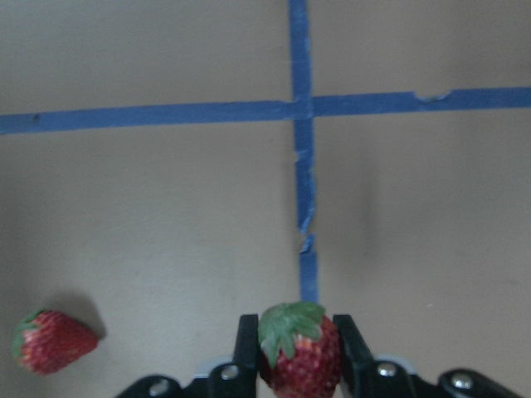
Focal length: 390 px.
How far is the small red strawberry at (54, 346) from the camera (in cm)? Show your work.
Actual size ≈ 3.2 cm
Edge pixels: (34, 312), (66, 365)
Apparent size = √((66 - 34)² + (365 - 312)²) = 62 px
Depth = focal length × actual size / apparent size = 390 × 3.2 / 62 = 20.1 cm
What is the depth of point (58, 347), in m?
0.190
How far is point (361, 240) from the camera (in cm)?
19.5
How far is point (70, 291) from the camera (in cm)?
20.9
